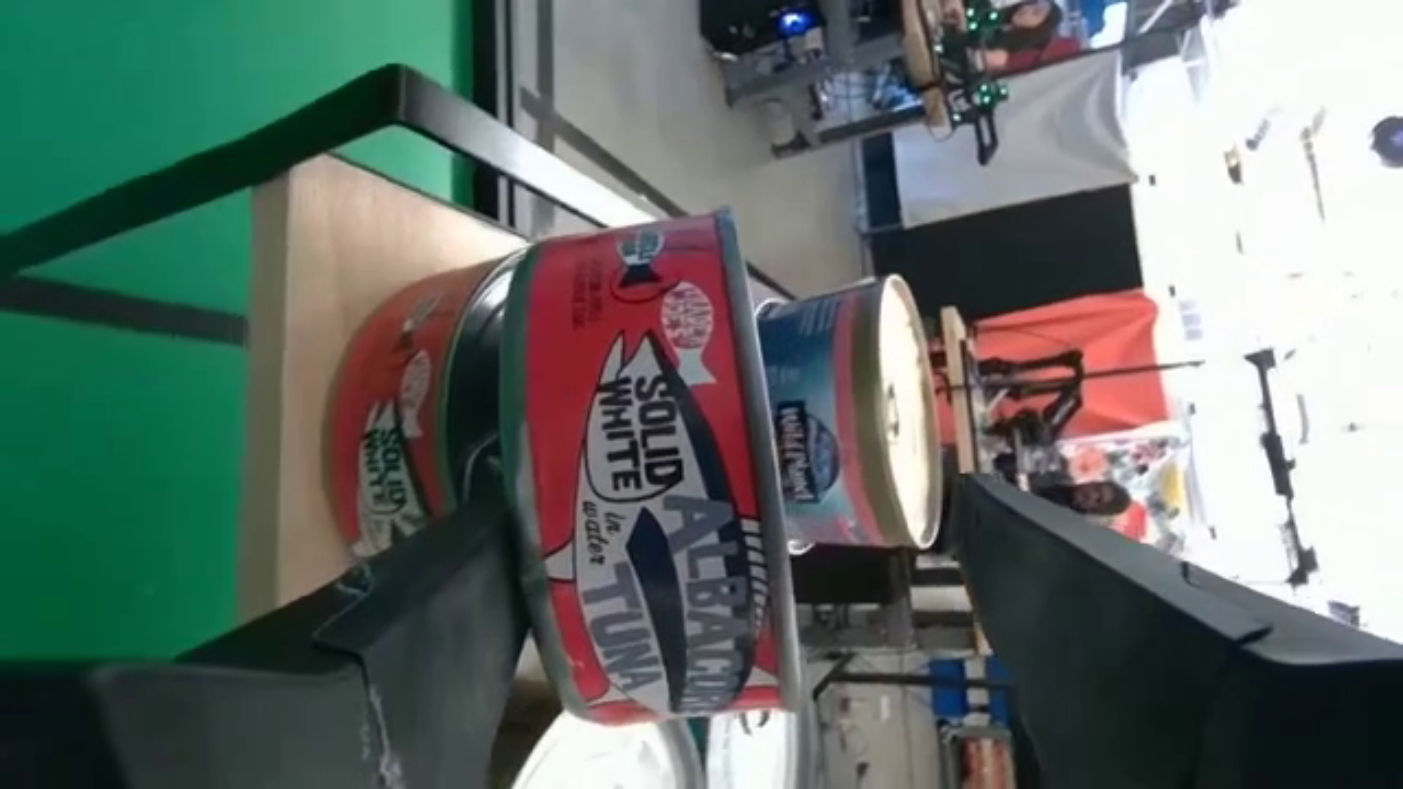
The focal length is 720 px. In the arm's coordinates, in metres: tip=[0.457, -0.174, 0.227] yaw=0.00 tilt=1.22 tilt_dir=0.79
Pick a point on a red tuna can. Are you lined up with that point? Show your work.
Red tuna can: at (636, 474)
Where the gripper would land if it went straight down: (42, 578)
Gap right in the image ≈ -0.026 m, after correcting for the viewing angle (in raw pixels, the point is right of the landing spot)
Gap up in the image ≈ 0.001 m
Image right, in the arm's axes = (cos(yaw), sin(yaw)) = (cos(0.00), sin(0.00)) = (1.000, 0.000)
Image up, in the arm's axes = (-sin(yaw), cos(yaw)) = (0.000, 1.000)
Move = gap right × image right + gap up × image up = -0.026 × (1.000, 0.000) + 0.001 × (0.000, 1.000) = (-0.026, 0.001) m
Goal = tip + move = (0.457, -0.174) + (-0.026, 0.001) = (0.431, -0.173) m
Length of the move = √((-0.026)² + 0.001²) = 0.026 m
Lined up (within 0.02 m)? 0.026 ≥ 0.02, so no
